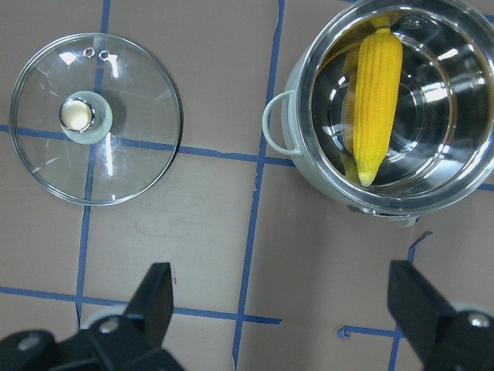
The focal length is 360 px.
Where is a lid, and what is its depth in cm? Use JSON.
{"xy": [95, 123], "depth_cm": 45.8}
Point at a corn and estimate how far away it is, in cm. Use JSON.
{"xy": [381, 49], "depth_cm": 42.1}
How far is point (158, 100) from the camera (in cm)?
50.7
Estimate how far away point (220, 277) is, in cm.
53.1
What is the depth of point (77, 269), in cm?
52.5
